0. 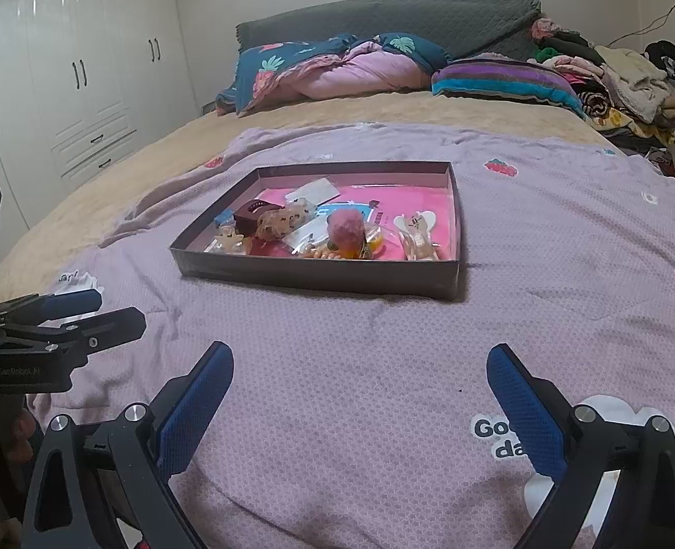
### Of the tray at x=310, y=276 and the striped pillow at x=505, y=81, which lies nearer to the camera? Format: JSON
{"answer": "tray"}

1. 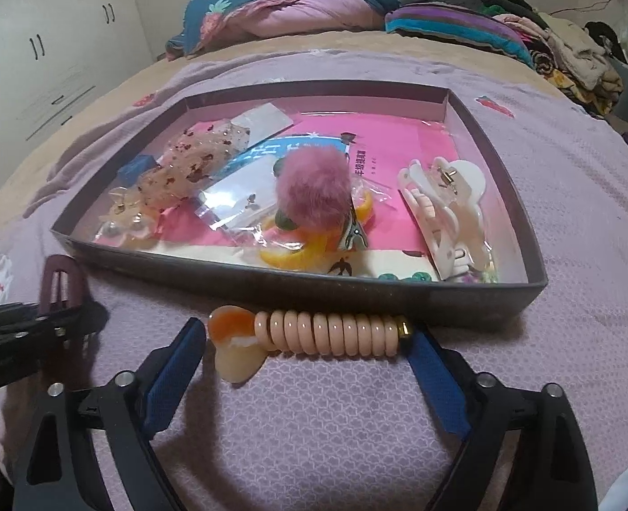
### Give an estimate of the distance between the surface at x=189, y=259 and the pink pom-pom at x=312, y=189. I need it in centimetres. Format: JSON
{"answer_cm": 5.8}

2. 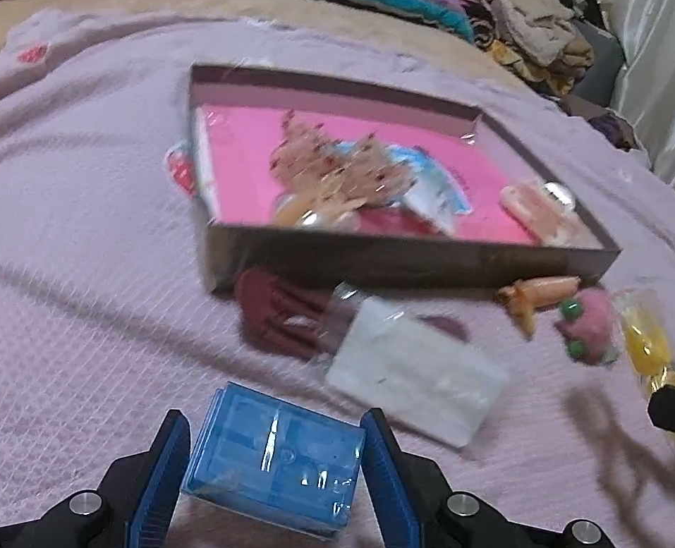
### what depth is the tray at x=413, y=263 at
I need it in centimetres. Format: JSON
{"answer_cm": 21.8}

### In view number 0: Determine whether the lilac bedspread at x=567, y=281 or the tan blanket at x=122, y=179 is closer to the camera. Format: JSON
{"answer": "lilac bedspread"}

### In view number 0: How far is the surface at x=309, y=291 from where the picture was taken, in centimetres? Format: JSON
{"answer_cm": 28.4}

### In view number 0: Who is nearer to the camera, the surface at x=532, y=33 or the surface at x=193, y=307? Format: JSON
{"answer": "surface at x=193, y=307"}

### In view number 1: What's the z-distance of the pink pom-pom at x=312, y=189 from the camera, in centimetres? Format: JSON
{"answer_cm": 10.9}

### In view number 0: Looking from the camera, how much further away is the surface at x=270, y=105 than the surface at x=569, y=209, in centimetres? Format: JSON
{"answer_cm": 98.2}

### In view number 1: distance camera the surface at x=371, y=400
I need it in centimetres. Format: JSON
{"answer_cm": 9.5}

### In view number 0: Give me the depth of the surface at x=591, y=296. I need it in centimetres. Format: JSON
{"answer_cm": 21.0}

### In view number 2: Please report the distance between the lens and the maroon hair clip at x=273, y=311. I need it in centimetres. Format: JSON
{"answer_cm": 17.6}

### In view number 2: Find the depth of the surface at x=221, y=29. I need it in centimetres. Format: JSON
{"answer_cm": 51.3}

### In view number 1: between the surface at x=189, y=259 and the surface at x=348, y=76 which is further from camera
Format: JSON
{"answer": "surface at x=348, y=76"}

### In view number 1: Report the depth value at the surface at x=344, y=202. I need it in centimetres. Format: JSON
{"answer_cm": 11.4}

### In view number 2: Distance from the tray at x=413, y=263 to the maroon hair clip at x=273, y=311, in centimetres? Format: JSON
{"answer_cm": 8.0}

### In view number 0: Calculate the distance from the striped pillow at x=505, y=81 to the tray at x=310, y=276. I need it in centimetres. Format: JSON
{"answer_cm": 114.8}

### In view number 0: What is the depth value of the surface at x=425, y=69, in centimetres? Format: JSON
{"answer_cm": 110.1}

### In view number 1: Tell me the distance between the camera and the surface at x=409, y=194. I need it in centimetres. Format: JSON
{"answer_cm": 15.1}

